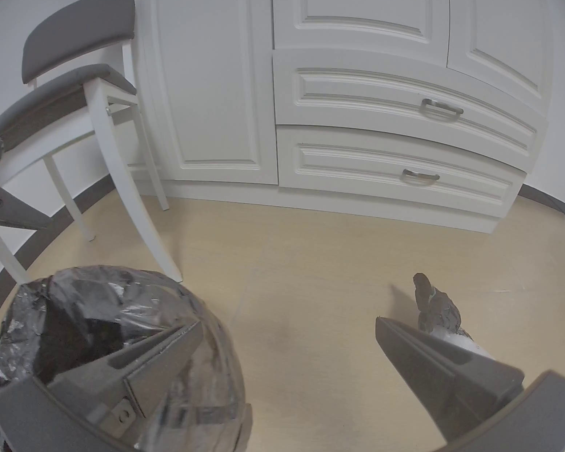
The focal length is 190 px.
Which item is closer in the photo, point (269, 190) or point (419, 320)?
point (419, 320)

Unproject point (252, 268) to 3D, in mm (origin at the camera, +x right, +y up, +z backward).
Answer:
(-70, -98, -432)

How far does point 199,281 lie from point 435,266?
1.935ft

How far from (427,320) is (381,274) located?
0.166 metres

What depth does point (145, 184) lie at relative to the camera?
0.706m

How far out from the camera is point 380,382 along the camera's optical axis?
22.7 cm

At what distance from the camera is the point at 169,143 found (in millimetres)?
546

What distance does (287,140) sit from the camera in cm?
47.2

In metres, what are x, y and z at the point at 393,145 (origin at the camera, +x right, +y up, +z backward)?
(0.279, 0.202, -0.410)

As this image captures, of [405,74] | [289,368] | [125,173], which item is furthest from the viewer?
[405,74]

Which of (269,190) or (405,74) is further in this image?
(269,190)

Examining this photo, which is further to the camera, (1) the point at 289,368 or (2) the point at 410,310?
(2) the point at 410,310

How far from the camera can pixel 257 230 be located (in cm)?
54.2

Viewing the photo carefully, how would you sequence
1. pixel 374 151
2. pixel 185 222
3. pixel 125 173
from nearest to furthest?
pixel 125 173
pixel 374 151
pixel 185 222

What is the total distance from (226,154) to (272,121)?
17.7cm

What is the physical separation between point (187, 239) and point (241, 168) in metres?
0.266

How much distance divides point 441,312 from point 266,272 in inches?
13.52

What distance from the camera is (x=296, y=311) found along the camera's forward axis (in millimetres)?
345

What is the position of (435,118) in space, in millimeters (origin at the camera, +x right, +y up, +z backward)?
(359, 254, -329)

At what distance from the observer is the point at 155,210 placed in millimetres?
654

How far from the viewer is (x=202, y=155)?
556 mm

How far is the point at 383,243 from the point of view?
1.564 ft

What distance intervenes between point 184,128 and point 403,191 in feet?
2.238
